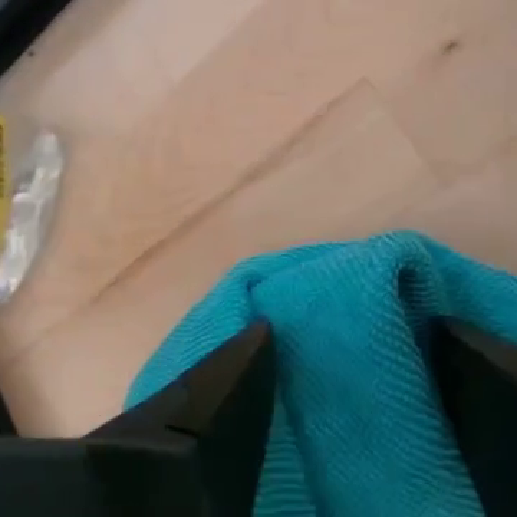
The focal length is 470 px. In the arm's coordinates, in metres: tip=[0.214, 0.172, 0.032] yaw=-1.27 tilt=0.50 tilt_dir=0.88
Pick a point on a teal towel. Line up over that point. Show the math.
Teal towel: at (364, 458)
Going straight down, the gripper lands at: (351, 344)
Gap right in the image ≈ 0.004 m
Gap up in the image ≈ -0.024 m
Image right, in the arm's axes = (cos(yaw), sin(yaw)) = (cos(-1.27), sin(-1.27)) = (0.296, -0.955)
Image up, in the arm's axes = (-sin(yaw), cos(yaw)) = (0.955, 0.296)
Move = gap right × image right + gap up × image up = 0.004 × (0.296, -0.955) + (-0.024) × (0.955, 0.296) = (-0.022, -0.011) m
Target = tip + move = (0.214, 0.172) + (-0.022, -0.011) = (0.192, 0.161) m
Distance to move = √((-0.022)² + (-0.011)²) = 0.025 m
Lined up already (within 0.02 m)? 0.025 ≥ 0.02, so no
